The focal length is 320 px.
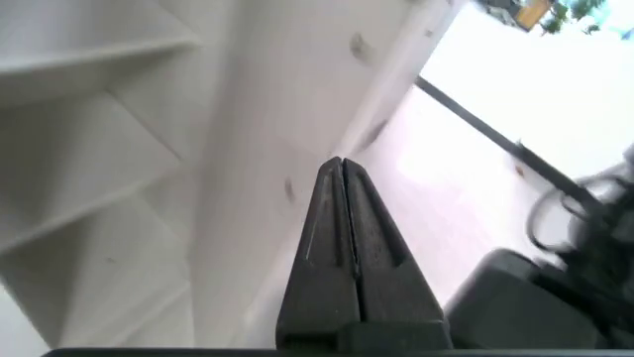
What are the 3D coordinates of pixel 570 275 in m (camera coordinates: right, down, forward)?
(0.215, 0.077, 0.271)

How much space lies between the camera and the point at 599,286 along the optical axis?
259mm

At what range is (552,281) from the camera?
27.5 centimetres

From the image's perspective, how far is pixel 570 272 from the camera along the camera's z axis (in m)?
0.274

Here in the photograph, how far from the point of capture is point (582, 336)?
0.239 m

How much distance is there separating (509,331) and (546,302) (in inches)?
1.76

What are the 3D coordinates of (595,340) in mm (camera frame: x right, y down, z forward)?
(209, 117, 239)

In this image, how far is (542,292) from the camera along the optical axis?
268mm

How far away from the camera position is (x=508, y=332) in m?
0.245

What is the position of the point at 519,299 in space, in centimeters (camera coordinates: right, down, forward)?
(16.8, 9.5, 26.5)

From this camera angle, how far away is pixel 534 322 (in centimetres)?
24.8

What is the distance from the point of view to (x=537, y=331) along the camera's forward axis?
0.795ft

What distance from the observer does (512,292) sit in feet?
0.890
